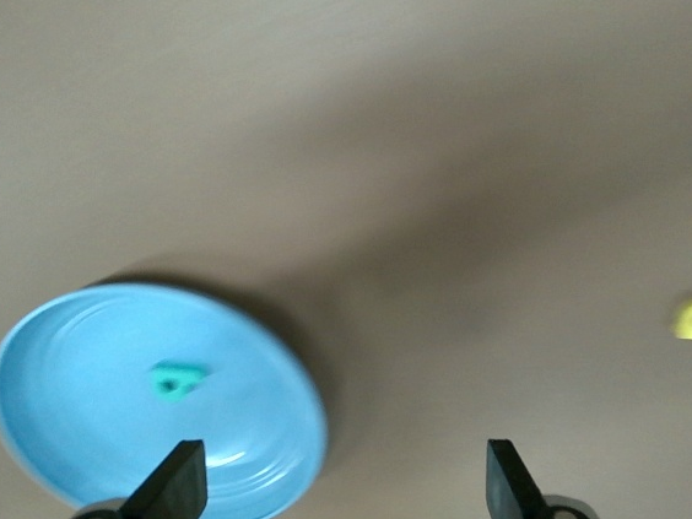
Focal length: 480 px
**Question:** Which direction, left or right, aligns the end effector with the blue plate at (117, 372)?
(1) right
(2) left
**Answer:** (2) left

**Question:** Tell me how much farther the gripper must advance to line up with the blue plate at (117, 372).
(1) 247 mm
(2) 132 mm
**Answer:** (2) 132 mm

